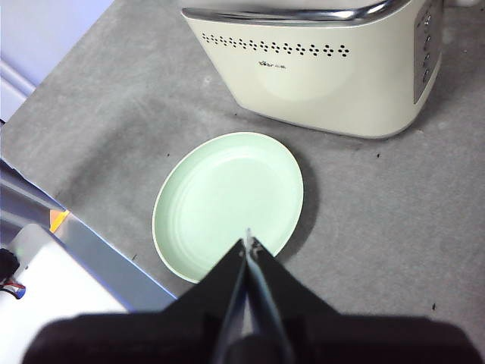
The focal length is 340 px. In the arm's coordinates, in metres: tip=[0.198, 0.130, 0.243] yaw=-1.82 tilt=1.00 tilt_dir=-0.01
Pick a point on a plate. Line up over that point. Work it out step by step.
Plate: at (238, 183)
Where the gripper would land: (330, 342)
Gap right in the picture ≈ -0.090 m
Gap up in the picture ≈ 0.184 m
Picture right, in the arm's axes = (cos(yaw), sin(yaw)) = (cos(-1.82), sin(-1.82)) = (-0.247, -0.969)
Picture up, in the arm's axes = (-sin(yaw), cos(yaw)) = (0.969, -0.247)
Move = gap right * picture right + gap up * picture up = -0.090 * (-0.247, -0.969) + 0.184 * (0.969, -0.247) = (0.201, 0.042) m
Goal = tip + move = (0.198, 0.130) + (0.201, 0.042) = (0.399, 0.172) m
Distance to move = sqrt(0.201^2 + 0.042^2) = 0.205 m
Lined up before the move (within 0.02 m)? 0.205 >= 0.02, so no
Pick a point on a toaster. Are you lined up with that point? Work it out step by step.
Toaster: at (342, 71)
Where the gripper would land: (330, 342)
Gap right in the picture ≈ 0.054 m
Gap up in the picture ≈ 0.197 m
Picture right, in the arm's axes = (cos(yaw), sin(yaw)) = (cos(-1.82), sin(-1.82)) = (-0.247, -0.969)
Picture up, in the arm's axes = (-sin(yaw), cos(yaw)) = (0.969, -0.247)
Move = gap right * picture right + gap up * picture up = 0.054 * (-0.247, -0.969) + 0.197 * (0.969, -0.247) = (0.178, -0.101) m
Goal = tip + move = (0.198, 0.130) + (0.178, -0.101) = (0.376, 0.029) m
Distance to move = sqrt(0.178^2 + (-0.101)^2) = 0.205 m
Lined up (within 0.02 m)? 0.205 >= 0.02, so no
